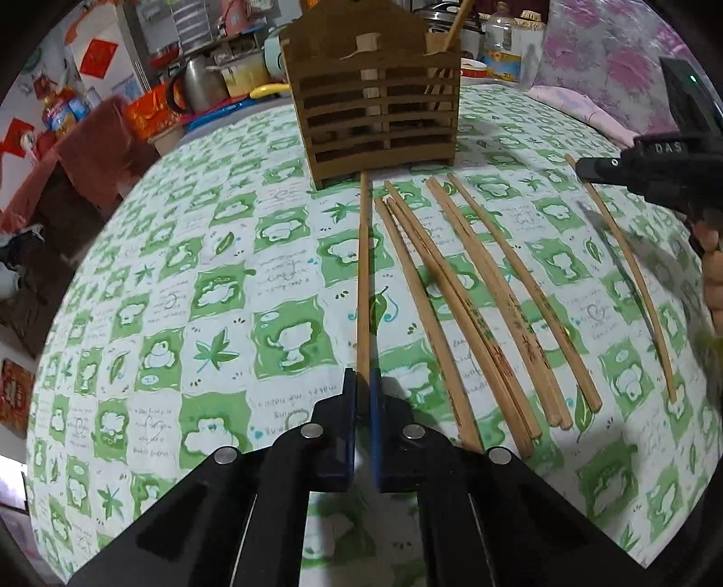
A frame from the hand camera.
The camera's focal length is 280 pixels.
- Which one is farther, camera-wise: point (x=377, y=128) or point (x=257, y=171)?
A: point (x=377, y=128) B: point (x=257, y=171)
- B
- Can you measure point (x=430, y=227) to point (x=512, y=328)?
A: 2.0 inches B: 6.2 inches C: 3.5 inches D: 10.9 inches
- C
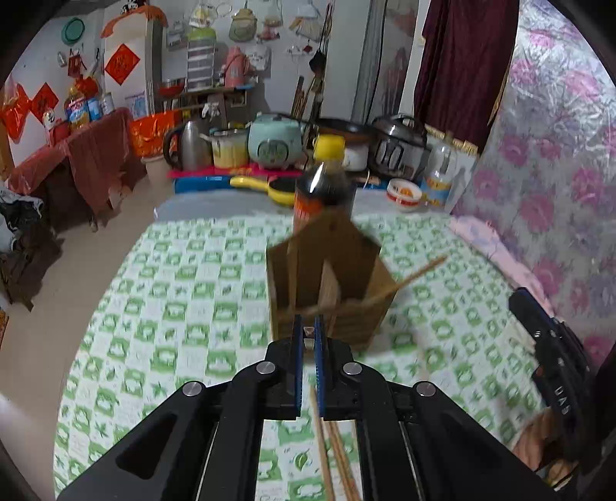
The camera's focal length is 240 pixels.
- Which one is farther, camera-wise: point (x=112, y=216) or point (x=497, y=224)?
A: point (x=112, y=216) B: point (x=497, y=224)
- A
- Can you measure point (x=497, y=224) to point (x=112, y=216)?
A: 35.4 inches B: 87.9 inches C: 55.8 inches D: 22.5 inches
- B
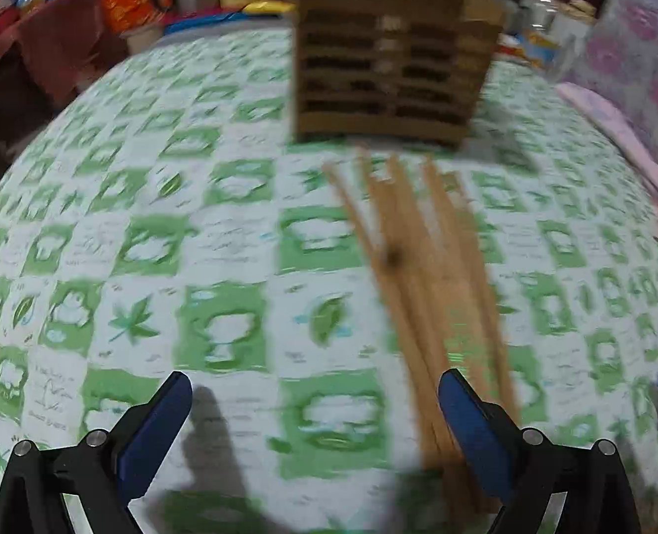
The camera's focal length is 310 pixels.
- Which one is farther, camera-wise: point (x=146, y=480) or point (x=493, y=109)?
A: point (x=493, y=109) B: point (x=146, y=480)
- A
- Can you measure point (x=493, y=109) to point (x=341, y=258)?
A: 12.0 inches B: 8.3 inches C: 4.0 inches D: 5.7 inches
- A
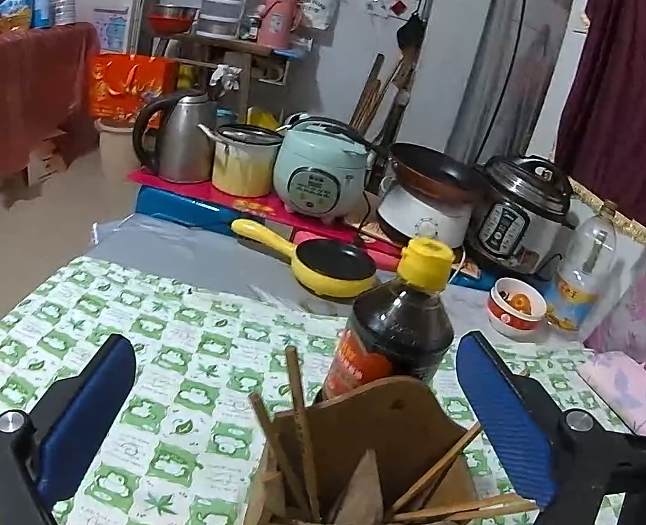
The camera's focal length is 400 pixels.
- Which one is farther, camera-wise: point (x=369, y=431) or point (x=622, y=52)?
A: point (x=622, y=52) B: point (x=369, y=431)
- A
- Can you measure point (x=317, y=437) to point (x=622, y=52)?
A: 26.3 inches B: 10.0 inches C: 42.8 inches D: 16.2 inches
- C
